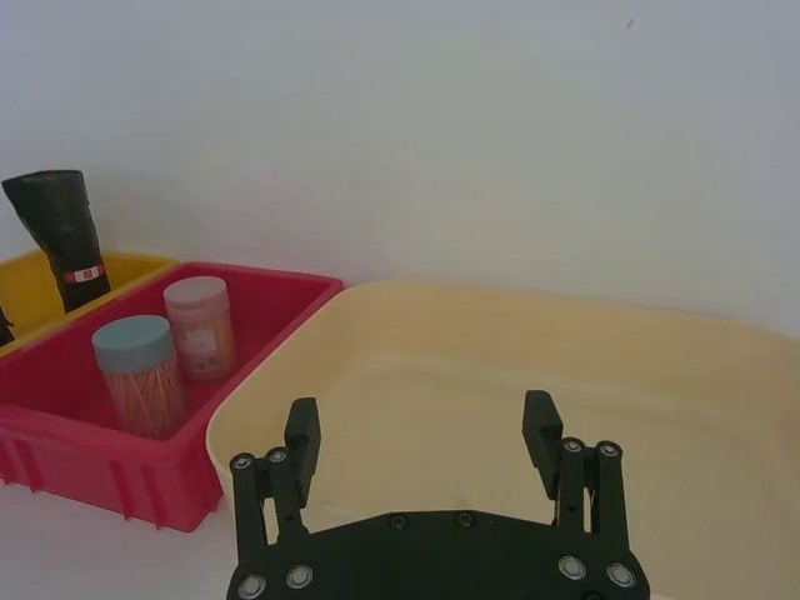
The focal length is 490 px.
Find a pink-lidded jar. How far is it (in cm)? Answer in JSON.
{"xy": [198, 305], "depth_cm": 39.0}
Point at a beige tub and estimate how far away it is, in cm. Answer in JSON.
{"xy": [418, 369], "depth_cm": 43.7}
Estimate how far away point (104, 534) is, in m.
0.288
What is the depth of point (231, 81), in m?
0.418
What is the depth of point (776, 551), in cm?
27.8
